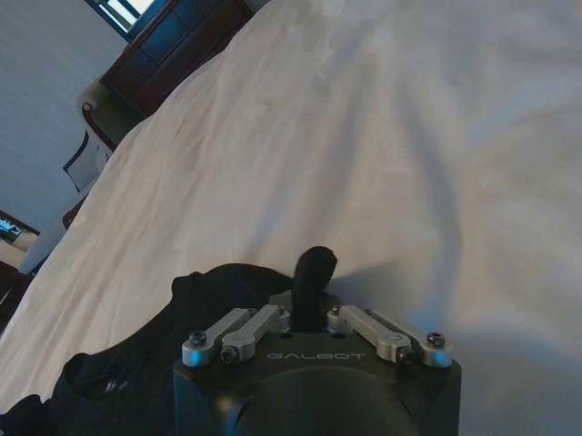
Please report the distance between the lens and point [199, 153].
58.9 centimeters.

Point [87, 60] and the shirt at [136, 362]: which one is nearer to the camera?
The shirt at [136, 362].

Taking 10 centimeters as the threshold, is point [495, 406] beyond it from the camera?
Yes.

